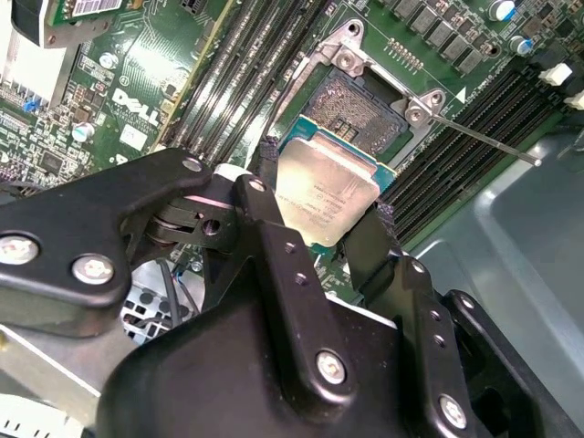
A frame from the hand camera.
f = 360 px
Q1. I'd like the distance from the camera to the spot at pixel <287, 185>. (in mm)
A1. Approximately 145 mm

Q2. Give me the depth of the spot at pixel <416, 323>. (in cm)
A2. Approximately 8.8 cm

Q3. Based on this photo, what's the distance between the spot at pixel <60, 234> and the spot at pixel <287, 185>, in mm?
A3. Approximately 93 mm

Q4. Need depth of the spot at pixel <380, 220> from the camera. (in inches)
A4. Approximately 5.6 in

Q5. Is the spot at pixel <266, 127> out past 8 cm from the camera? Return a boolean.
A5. True

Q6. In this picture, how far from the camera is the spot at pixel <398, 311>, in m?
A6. Approximately 0.100 m

